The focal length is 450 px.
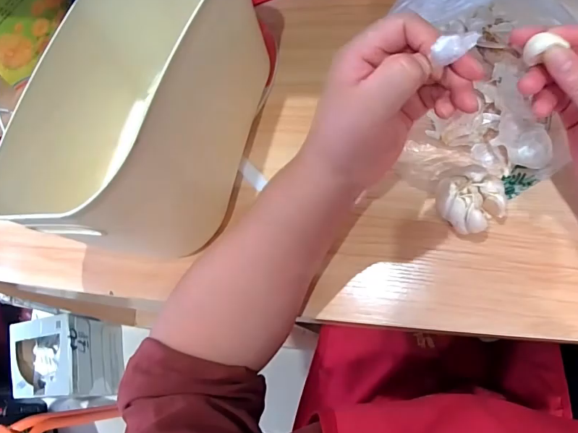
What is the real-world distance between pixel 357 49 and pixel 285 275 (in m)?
0.151

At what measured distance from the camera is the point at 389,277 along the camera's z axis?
13.17 inches

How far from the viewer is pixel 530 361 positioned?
50.9cm

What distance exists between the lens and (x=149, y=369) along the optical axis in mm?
293

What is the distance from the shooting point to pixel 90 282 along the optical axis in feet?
1.387

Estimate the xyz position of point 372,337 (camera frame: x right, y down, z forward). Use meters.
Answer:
(0.106, 0.155, 0.548)

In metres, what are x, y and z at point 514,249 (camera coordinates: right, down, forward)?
(0.173, 0.023, 0.312)

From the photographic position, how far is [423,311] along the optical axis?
32.0cm

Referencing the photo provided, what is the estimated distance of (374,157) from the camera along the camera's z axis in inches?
10.31

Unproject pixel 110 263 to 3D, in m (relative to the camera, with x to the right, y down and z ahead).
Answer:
(-0.182, 0.038, 0.421)

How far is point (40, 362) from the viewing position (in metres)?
1.183

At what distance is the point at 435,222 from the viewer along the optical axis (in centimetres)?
33.7

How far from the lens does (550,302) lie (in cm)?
29.1

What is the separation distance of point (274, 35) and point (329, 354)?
39.5 centimetres
